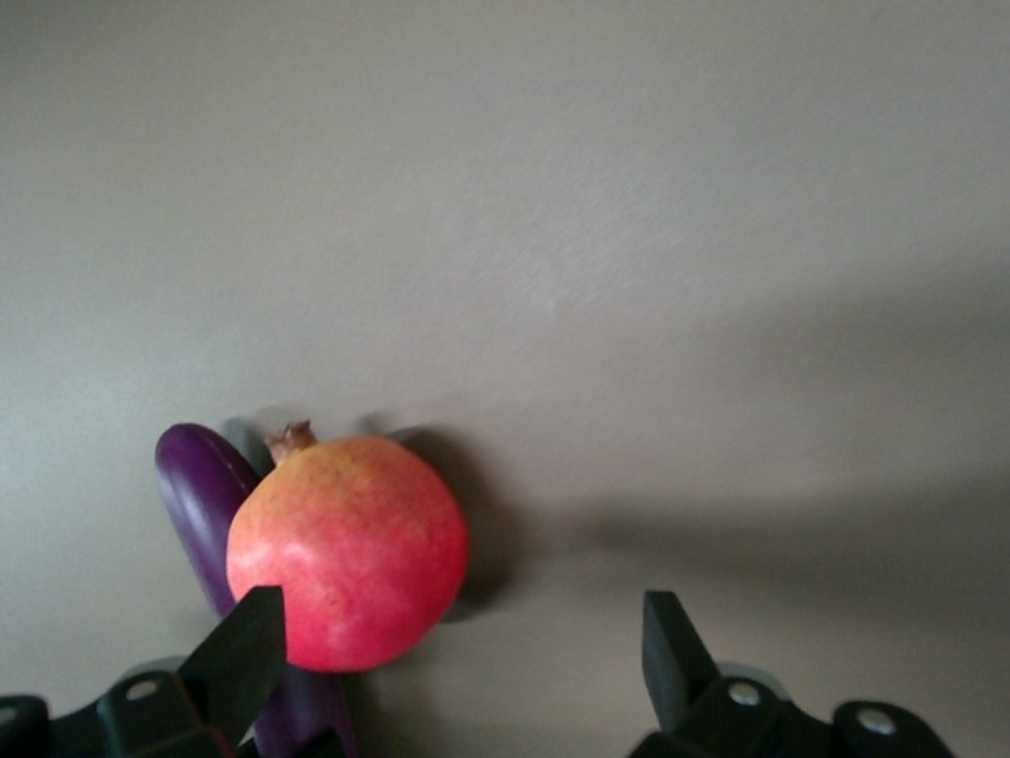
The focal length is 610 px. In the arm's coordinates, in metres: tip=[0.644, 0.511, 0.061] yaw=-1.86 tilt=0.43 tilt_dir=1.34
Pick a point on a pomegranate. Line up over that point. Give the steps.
Pomegranate: at (346, 553)
Where the gripper would land: (549, 525)
Offset right in the picture ≈ -0.042 m
Offset up in the picture ≈ 0.006 m (measured in the arm's xy plane; from this camera angle, the point appears below the landing spot)
Picture right, in the arm's axes = (cos(yaw), sin(yaw)) = (cos(-1.86), sin(-1.86)) = (-0.285, -0.958)
Picture up, in the arm's axes = (-sin(yaw), cos(yaw)) = (0.958, -0.285)
Move = offset right · picture right + offset up · picture up = -0.042 · (-0.285, -0.958) + 0.006 · (0.958, -0.285) = (0.018, 0.039) m
Goal = tip + move = (0.644, 0.511) + (0.018, 0.039) = (0.662, 0.550) m
Distance to move = √(0.018² + 0.039²) = 0.043 m
Lined up already (within 0.02 m)? 0.043 ≥ 0.02, so no
